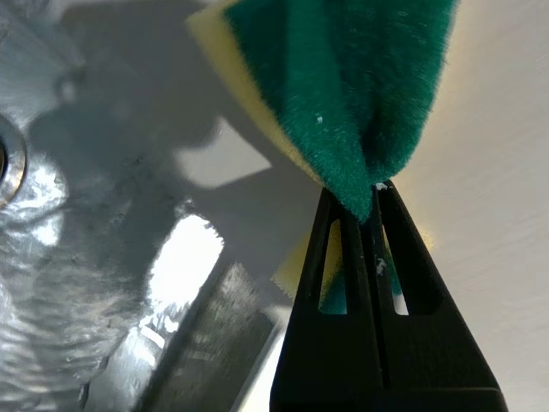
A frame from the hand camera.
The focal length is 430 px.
Point (148, 341) is at a depth of 466 mm.
Measured point to point, point (164, 331) and point (148, 341) are 18 mm apart.
Going straight from point (126, 167) to point (126, 39) covers 134 mm.
The range from the camera to point (164, 331) is 468 mm.
The estimated depth of point (192, 201) from the camera is 474 mm.
